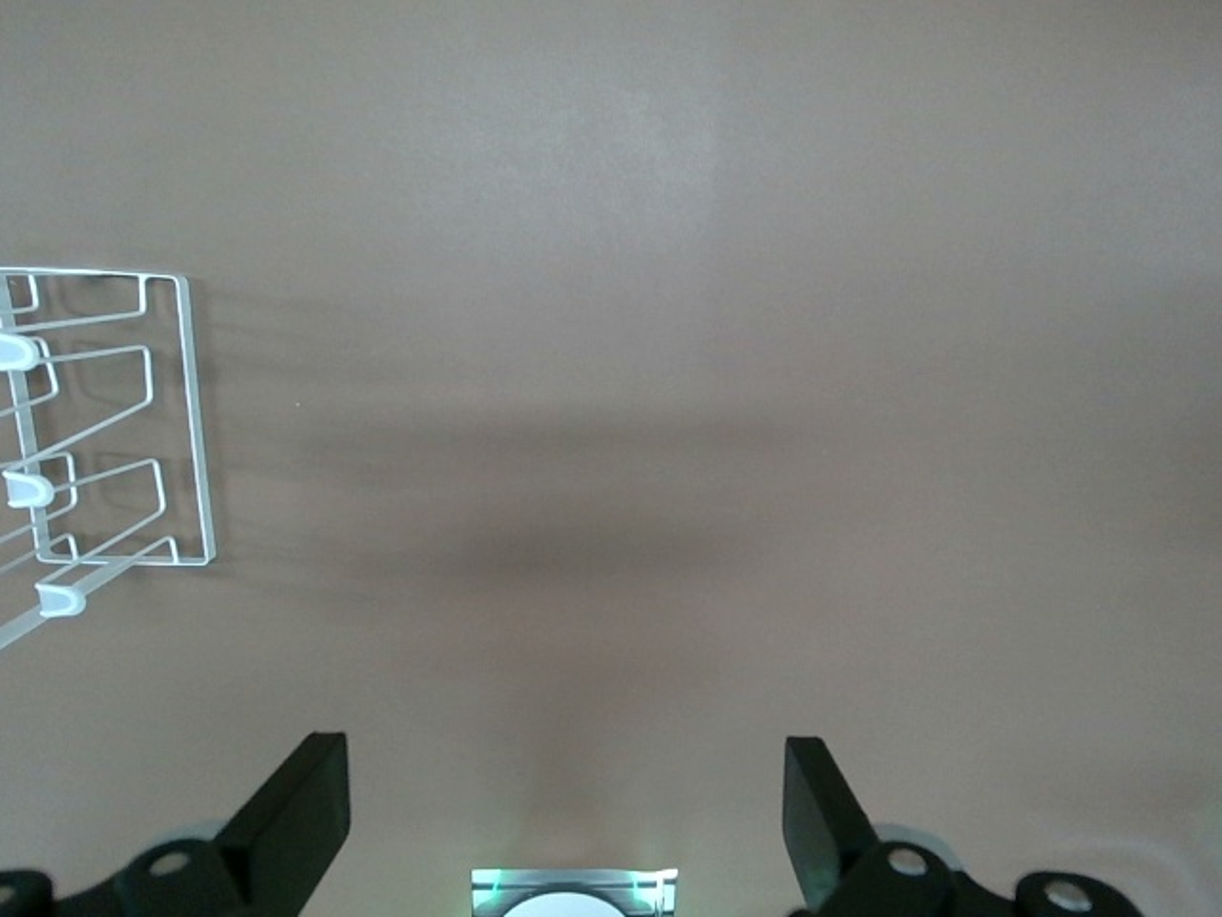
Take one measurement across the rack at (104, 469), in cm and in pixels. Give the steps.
Real span: about 23.6 cm
Edges: (107, 272), (107, 581)
Span in pixels = 581 - 272 = 309 px
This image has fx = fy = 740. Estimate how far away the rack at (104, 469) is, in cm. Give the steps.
Depth = focal length * real span / span in pixels = 740 * 23.6 / 309 = 56.5 cm
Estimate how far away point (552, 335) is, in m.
0.56
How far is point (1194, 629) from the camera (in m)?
0.65
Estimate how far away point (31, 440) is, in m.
0.57
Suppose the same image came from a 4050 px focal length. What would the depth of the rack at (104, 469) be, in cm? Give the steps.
Depth = focal length * real span / span in pixels = 4050 * 23.6 / 309 = 309.3 cm
